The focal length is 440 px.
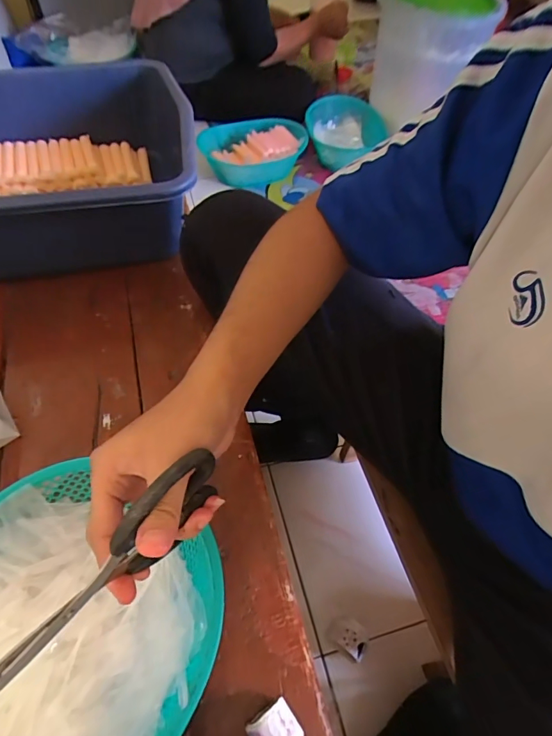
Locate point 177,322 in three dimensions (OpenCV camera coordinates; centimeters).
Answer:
(-13.7, -6.3, 60.9)

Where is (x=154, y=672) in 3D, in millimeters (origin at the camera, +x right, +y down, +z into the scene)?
(-85, 214, 306)

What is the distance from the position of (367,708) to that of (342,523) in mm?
254

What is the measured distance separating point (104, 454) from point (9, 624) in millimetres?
185

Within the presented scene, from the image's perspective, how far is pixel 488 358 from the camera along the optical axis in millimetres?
318

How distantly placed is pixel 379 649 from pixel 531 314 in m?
0.592

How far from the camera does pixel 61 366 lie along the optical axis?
1.824 ft

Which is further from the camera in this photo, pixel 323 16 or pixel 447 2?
pixel 323 16

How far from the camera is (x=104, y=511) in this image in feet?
0.853

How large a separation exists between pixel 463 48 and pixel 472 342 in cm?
134.9

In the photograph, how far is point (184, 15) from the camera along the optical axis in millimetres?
1390

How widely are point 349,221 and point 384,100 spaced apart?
1.271m

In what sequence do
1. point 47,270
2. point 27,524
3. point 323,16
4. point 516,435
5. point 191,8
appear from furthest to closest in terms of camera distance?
point 323,16
point 191,8
point 47,270
point 27,524
point 516,435

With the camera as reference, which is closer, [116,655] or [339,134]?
[116,655]

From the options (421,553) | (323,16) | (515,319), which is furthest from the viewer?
(323,16)

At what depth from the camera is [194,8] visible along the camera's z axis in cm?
137.1

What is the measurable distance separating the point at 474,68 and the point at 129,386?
1.494ft

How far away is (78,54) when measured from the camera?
1862 mm

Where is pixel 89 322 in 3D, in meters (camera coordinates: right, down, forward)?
(-0.255, -0.063, 0.598)

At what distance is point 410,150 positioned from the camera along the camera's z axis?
0.325m

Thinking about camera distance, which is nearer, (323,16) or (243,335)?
(243,335)

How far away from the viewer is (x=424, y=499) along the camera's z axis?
1.638ft

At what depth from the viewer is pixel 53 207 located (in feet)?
1.689
